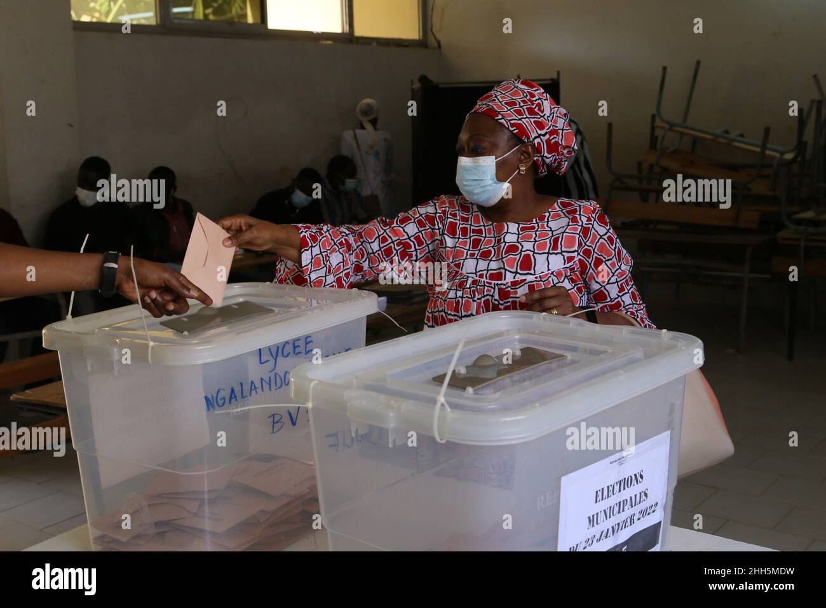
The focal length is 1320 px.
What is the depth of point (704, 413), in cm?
212.6
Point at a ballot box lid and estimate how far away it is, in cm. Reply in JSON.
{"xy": [495, 377], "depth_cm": 177.6}
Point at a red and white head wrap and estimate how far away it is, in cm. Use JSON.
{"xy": [532, 121], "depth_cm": 261.1}
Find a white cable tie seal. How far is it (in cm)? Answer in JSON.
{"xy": [140, 303], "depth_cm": 209.6}
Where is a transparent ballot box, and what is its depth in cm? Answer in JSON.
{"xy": [502, 434], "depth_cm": 162.8}
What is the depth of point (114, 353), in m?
1.981
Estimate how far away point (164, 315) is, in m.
2.124
